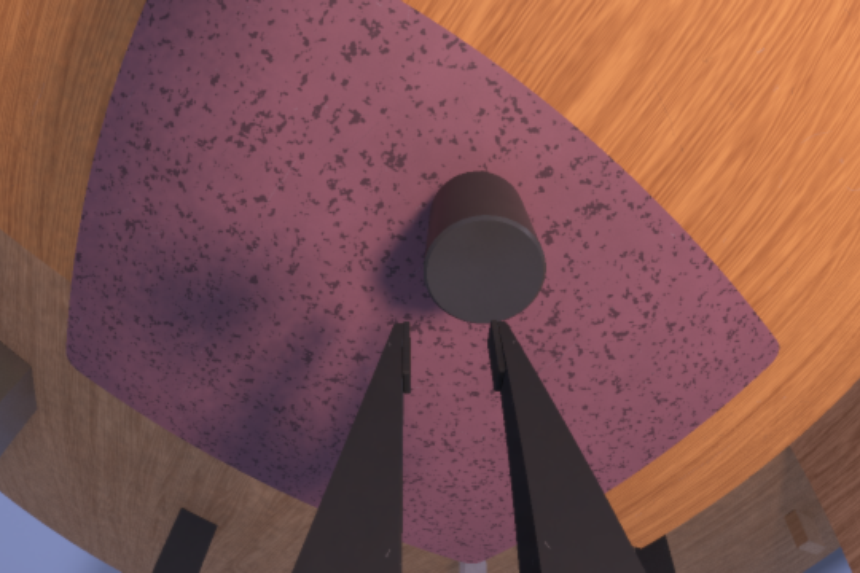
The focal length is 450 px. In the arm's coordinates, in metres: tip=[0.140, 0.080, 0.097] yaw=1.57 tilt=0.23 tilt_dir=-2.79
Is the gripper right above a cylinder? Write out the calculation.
Cylinder: pixel (481, 250)
Where the gripper would land: (450, 281)
Error right in the picture ≈ 0.011 m
Error up in the picture ≈ 0.012 m
Picture right, in the arm's axes = (cos(yaw), sin(yaw)) = (cos(1.57), sin(1.57)) = (0.001, 1.000)
Picture up, in the arm's axes = (-sin(yaw), cos(yaw)) = (-1.000, 0.001)
Move = error right × picture right + error up × picture up = 0.011 × (0.001, 1.000) + 0.012 × (-1.000, 0.001) = (-0.012, 0.011) m
Target = tip + move = (0.140, 0.080) + (-0.012, 0.011) = (0.128, 0.091) m
Distance to move = √((-0.012)² + 0.011²) = 0.016 m
Lined up (within 0.02 m)? 0.016 < 0.02, so yes
